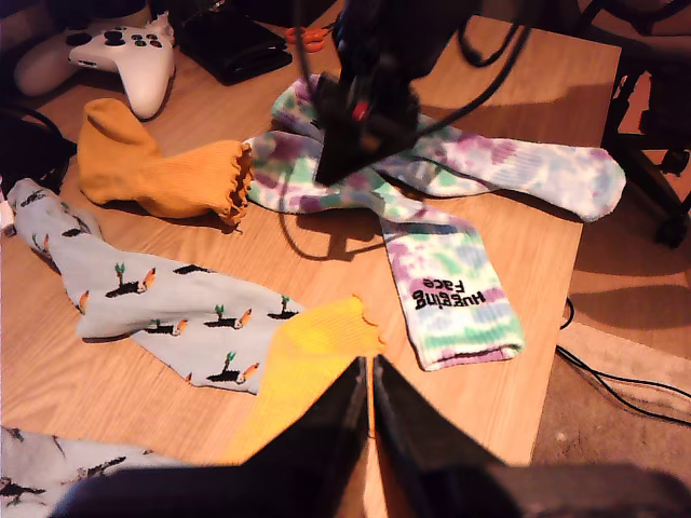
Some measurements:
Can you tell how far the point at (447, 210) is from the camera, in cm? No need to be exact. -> 41
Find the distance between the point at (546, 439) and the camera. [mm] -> 1041
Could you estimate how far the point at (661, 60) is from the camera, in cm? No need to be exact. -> 113
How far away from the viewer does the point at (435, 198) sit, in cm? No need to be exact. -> 42
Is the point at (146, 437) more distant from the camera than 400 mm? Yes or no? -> no
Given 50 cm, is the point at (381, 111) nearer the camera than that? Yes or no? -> yes
